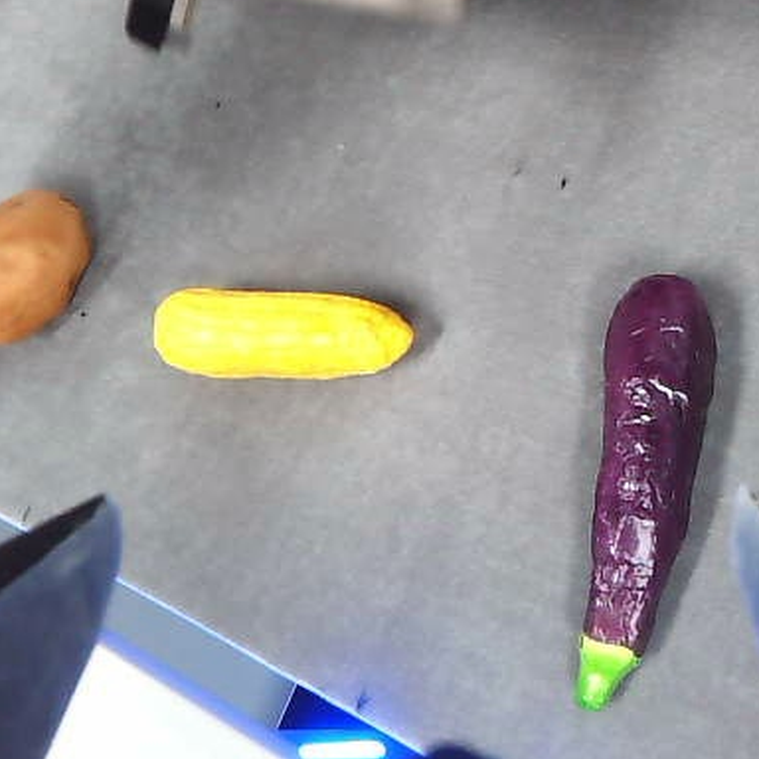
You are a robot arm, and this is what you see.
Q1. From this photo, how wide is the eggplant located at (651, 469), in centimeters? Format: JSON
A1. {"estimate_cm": 3.5}

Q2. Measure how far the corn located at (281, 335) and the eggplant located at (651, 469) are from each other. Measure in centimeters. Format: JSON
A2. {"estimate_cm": 17.4}

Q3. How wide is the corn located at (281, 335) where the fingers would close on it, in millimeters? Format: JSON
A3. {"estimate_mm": 40}

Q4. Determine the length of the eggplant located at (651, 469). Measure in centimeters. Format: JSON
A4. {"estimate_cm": 15.2}

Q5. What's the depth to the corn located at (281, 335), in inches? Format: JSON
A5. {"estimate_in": 15.8}

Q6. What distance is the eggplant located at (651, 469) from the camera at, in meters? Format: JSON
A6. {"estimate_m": 0.329}

